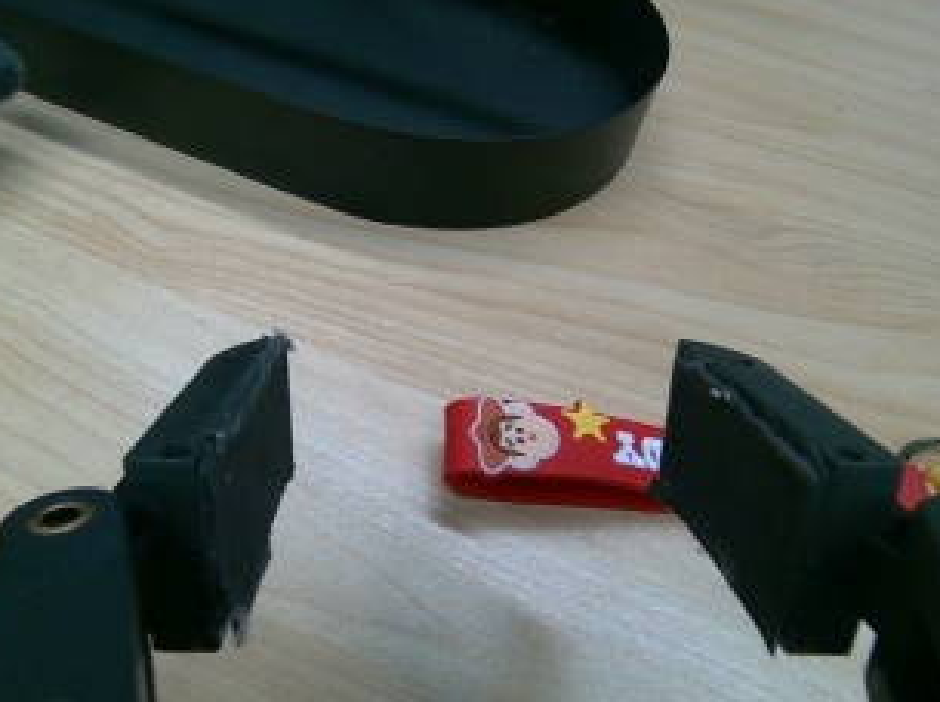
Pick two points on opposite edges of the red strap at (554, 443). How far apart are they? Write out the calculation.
Physical span ≈ 2.1 cm
Endpoints: (553, 504), (556, 408)
Apparent span = √((556 − 553)² + (504 − 408)²) = 96 px
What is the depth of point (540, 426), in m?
0.134
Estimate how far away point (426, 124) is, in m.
0.220
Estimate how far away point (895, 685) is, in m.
0.063
